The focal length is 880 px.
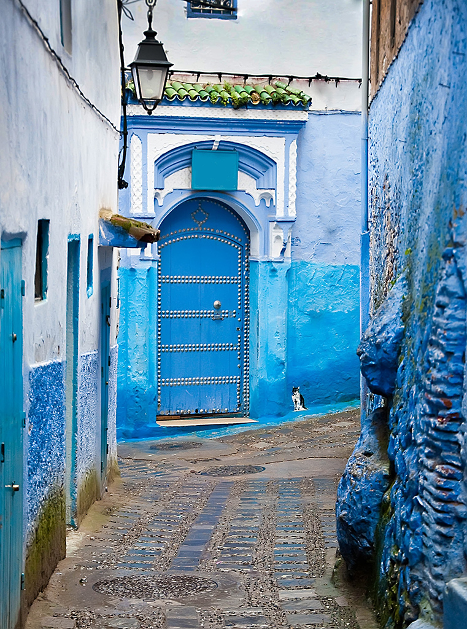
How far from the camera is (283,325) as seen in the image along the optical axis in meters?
13.0

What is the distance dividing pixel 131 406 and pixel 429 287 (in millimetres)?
8464

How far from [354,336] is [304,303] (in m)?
0.98

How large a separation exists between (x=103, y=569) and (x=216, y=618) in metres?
1.19

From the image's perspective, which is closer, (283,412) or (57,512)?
(57,512)

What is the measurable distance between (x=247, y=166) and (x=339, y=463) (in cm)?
471

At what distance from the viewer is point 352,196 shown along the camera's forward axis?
1325 cm

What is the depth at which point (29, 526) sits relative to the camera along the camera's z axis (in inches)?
198

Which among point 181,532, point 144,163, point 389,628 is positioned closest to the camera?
point 389,628

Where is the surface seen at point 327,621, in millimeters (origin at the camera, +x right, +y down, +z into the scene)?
(529, 1730, 4949)

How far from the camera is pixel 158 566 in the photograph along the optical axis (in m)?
6.11

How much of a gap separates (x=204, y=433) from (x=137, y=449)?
128 centimetres

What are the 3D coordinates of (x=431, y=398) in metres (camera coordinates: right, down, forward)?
(0.92, 0.39, 4.09)

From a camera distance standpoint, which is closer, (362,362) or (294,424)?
(362,362)

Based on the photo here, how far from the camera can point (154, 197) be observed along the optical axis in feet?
40.0

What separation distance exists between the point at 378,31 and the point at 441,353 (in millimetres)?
3659

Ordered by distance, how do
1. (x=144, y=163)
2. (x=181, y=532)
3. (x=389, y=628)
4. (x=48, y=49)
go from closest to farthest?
(x=389, y=628) < (x=48, y=49) < (x=181, y=532) < (x=144, y=163)

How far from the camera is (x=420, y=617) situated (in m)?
4.00

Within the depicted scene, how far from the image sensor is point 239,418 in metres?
13.1

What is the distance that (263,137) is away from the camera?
1238cm

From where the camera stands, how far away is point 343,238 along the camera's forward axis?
1336 cm

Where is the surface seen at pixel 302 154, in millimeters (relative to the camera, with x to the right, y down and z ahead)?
(1018, -2348, 12906)
